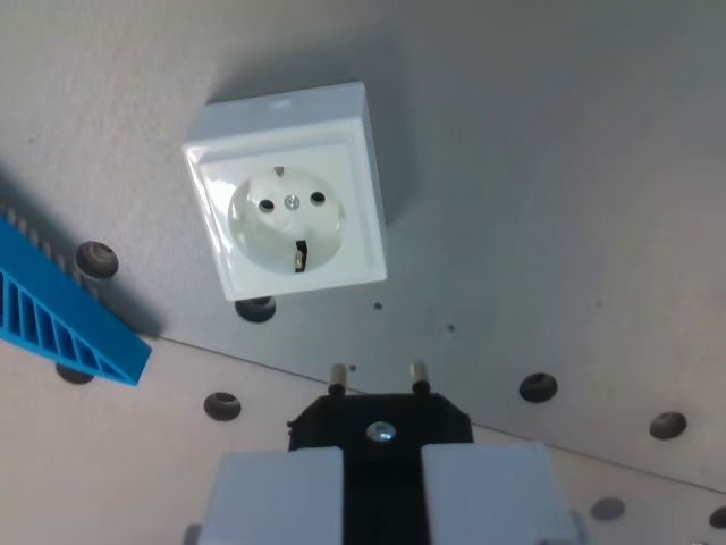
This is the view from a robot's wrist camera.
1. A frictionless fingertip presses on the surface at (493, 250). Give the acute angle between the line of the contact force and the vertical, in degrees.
0
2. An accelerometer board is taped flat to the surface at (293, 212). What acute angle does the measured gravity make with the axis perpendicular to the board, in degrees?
2
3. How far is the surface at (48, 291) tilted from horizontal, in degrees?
90
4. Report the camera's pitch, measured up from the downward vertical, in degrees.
28
